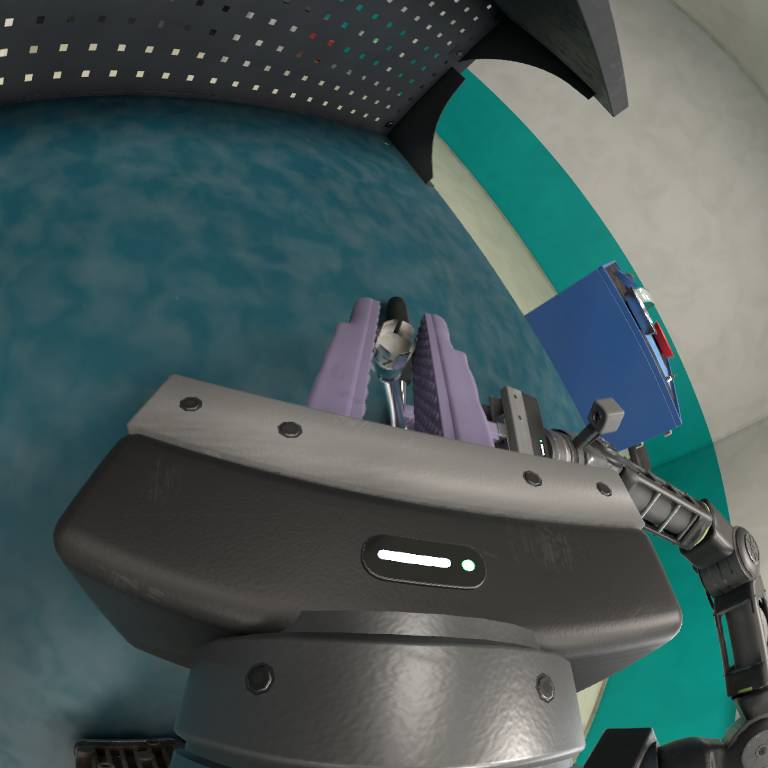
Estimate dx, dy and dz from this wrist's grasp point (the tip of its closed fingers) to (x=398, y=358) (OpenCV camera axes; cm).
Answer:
(0.0, 1.6, -1.7)

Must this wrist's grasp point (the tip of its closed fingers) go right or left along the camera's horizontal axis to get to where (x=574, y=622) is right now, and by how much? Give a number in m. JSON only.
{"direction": "right", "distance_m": 0.023}

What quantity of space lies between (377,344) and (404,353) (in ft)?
0.066

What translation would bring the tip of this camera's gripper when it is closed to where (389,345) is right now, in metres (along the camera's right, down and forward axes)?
(-0.003, 0.009, -0.003)

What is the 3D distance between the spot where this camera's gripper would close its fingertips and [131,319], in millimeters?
206

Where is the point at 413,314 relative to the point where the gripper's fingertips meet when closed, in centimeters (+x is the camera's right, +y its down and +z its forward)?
(3.1, -6.0, 28.3)

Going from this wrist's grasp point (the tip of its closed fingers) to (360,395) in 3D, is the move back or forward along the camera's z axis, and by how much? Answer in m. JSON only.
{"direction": "back", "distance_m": 0.079}

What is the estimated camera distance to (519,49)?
481 mm

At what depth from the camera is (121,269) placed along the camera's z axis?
24.5 centimetres

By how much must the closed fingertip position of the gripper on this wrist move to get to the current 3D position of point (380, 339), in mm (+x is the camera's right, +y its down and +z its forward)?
(-8, 6, -3)

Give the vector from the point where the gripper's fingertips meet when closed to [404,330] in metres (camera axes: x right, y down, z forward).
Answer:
(0.004, 0.002, -0.007)

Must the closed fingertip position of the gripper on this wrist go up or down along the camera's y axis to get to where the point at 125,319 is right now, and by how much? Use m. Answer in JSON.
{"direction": "up", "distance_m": 0.021}

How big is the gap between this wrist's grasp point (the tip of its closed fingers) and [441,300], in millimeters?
363

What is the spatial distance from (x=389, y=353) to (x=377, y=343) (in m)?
0.018

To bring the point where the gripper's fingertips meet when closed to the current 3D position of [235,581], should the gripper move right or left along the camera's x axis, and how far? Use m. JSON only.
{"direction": "left", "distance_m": 0.025}

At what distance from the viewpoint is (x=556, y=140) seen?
326.6 centimetres

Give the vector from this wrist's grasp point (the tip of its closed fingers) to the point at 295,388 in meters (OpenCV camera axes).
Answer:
(-0.080, 0.031, 0.128)

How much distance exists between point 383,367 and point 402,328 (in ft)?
0.067

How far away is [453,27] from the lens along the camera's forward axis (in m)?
0.460

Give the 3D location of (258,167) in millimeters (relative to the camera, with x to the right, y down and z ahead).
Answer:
(-158, -273, 403)
